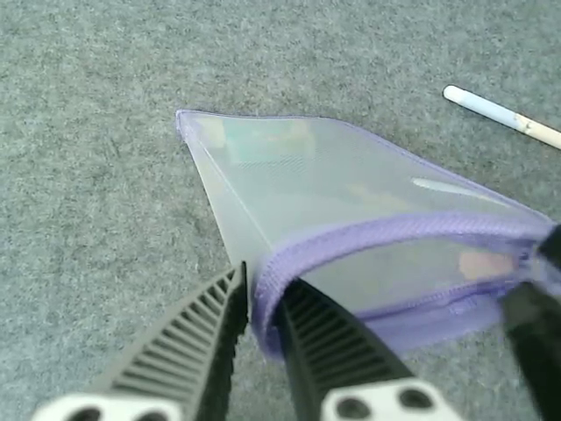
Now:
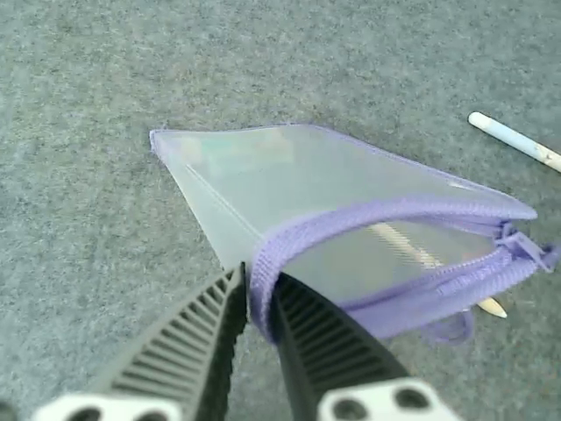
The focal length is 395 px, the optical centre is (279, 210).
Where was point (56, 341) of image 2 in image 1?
[28, 362]
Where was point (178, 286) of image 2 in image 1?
[153, 293]
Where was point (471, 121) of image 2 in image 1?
[446, 96]
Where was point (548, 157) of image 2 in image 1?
[528, 126]
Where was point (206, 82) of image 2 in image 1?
[166, 76]
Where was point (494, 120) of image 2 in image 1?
[470, 93]
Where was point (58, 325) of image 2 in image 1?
[28, 345]
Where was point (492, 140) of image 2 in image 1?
[469, 114]
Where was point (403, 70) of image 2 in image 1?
[373, 48]
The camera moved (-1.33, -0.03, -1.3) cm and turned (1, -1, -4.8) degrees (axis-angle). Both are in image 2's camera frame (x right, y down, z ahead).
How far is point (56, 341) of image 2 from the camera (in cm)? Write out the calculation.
Match in image 1: (28, 362)
Lens distortion: small
With the camera's turn undone = (28, 362) rotated by (-1, 1, 4.8) degrees = (24, 347)
Disparity in x = 24 − 56 = -32 px
Pixels from centre = 24 − 279 = -255 px
Depth = (focal length × move right − pixels from centre × move ahead) / disparity = (395 × (-1.33) − (-255) × (-1.3)) / (-32) = (-525.35 − 331.5) / (-32) = -856.85 / (-32) = 26.8 cm
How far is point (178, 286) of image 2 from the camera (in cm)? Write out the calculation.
Match in image 1: (153, 293)
Lens distortion: small
With the camera's turn undone = (153, 293) rotated by (-1, 1, 4.8) degrees = (153, 289)
Disparity in x = 153 − 178 = -25 px
Pixels from centre = 153 − 279 = -126 px
Depth = (focal length × move right − pixels from centre × move ahead) / disparity = (395 × (-1.33) − (-126) × (-1.3)) / (-25) = (-525.35 − 163.8) / (-25) = -689.15 / (-25) = 27.6 cm
